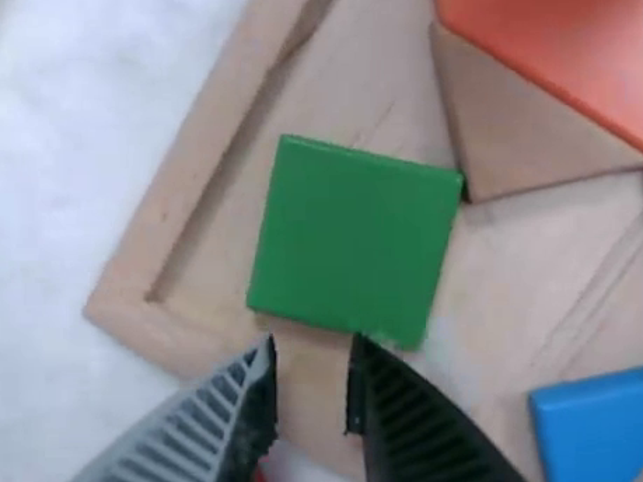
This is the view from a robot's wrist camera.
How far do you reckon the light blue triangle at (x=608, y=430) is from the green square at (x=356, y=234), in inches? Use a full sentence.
The distance of the light blue triangle at (x=608, y=430) from the green square at (x=356, y=234) is about 2.5in.

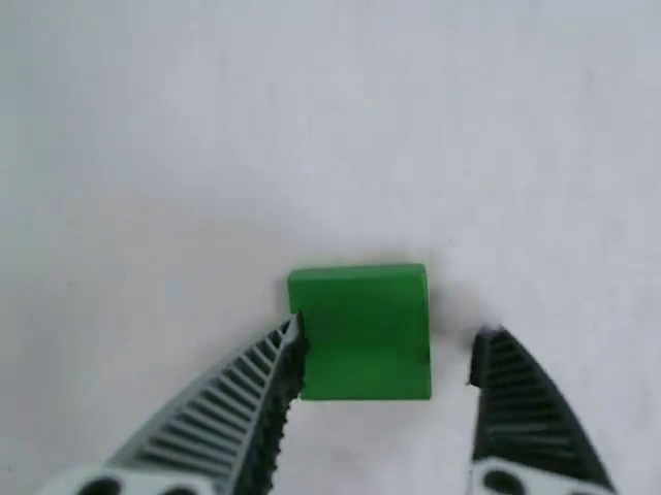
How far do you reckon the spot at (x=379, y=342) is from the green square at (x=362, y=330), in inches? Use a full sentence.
The distance of the spot at (x=379, y=342) from the green square at (x=362, y=330) is about 0.2in.

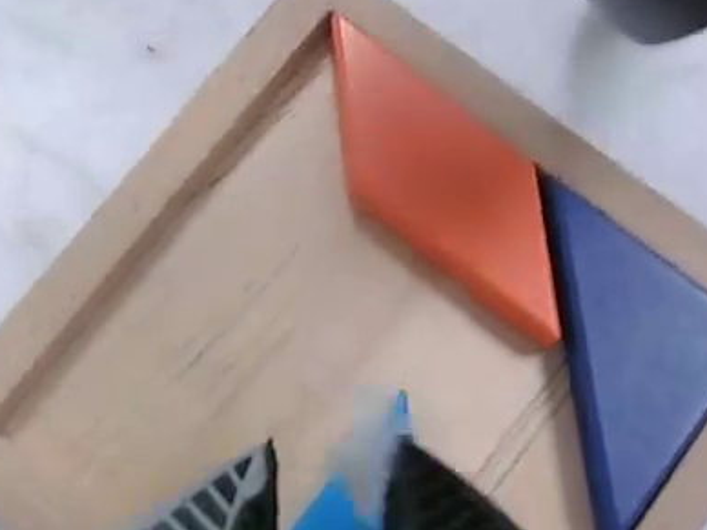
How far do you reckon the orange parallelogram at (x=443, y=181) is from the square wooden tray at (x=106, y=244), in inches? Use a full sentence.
The distance of the orange parallelogram at (x=443, y=181) from the square wooden tray at (x=106, y=244) is about 2.6in.

